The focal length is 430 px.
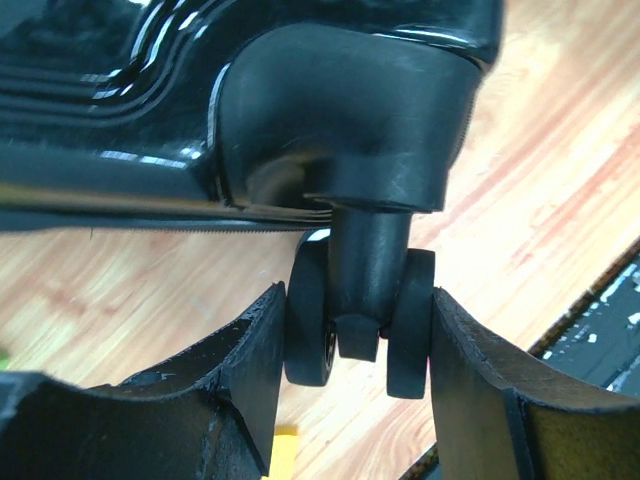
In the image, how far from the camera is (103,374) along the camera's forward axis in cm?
33.5

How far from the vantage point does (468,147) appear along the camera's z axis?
1.096 feet

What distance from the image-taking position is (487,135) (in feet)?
1.10

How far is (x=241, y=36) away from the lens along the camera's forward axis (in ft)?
0.35

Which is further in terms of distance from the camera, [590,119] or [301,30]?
[590,119]

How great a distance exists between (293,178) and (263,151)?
0.01 metres

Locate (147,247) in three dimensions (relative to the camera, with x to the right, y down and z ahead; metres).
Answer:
(-0.126, 0.006, 0.331)

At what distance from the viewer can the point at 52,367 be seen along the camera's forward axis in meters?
0.33

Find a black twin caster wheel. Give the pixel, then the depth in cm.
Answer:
[358, 318], 13.0 cm

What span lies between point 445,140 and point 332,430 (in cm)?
29.4

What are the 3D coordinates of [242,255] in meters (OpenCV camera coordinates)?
(-0.058, 0.012, 0.334)

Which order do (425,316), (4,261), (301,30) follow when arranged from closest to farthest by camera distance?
(301,30) < (425,316) < (4,261)

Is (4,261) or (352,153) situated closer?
(352,153)

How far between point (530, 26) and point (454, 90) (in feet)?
0.97

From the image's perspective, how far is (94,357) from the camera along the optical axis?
1.096 feet

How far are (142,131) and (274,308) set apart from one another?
2.23 inches

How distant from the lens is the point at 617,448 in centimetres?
4.2

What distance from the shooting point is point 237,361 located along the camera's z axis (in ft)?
0.28
